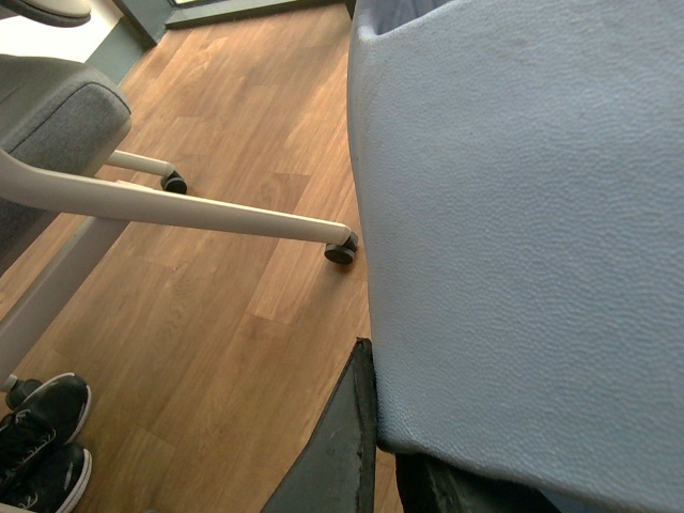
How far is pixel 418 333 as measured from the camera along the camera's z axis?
0.232ft

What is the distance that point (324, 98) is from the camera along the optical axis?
3.005 feet

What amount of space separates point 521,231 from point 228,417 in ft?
2.197

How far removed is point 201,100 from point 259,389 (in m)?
0.811

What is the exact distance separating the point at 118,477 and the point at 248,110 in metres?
0.792

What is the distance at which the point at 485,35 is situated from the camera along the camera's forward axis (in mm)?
64

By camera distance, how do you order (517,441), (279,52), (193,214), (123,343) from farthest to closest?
(279,52) > (123,343) > (193,214) > (517,441)

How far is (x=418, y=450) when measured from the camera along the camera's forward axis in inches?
2.64

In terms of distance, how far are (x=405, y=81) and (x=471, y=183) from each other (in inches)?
0.93

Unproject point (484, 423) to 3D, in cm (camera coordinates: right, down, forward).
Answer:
(2.0, 2.3, 6.1)

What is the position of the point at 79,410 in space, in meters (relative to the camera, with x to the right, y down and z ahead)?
(-0.464, 0.263, 0.748)

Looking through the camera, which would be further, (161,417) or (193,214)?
(161,417)

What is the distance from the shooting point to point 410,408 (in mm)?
70

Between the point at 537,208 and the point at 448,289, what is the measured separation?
0.017 metres

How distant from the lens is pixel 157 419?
2.317 ft

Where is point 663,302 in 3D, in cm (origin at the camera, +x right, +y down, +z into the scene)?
(4.2, 0.5, 5.5)

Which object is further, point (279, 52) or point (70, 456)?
point (279, 52)

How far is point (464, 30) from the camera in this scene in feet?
0.217

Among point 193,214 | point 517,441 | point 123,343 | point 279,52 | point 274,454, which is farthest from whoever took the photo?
point 279,52

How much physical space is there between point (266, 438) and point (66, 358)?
0.526 meters

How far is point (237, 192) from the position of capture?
0.880 meters

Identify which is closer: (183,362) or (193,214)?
(193,214)

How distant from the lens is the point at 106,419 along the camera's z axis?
2.463ft
